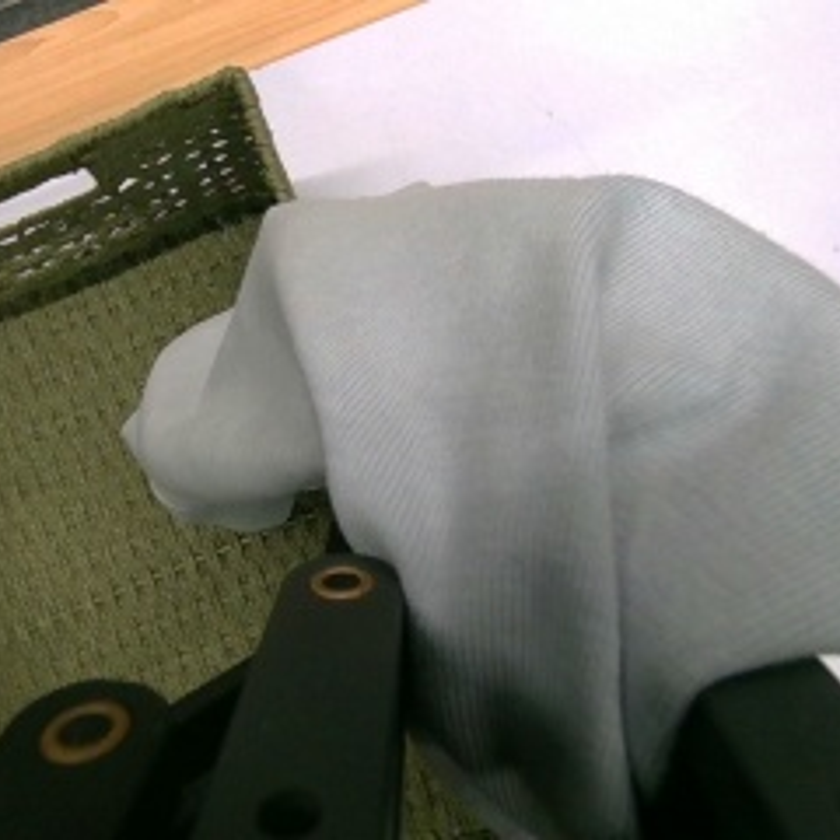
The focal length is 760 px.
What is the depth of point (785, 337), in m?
0.077
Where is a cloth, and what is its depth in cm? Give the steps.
Position in the image: (677, 488)
Edges: (439, 763), (801, 265)
Size in pixels = √((801 − 439)² + (763 − 265)²) = 616 px
Physical size ≈ 6.5 cm
Distance from the camera = focal length × physical size / size in pixels = 760 × 6.5 / 616 = 8.0 cm
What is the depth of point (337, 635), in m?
0.070
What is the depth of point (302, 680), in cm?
6.4
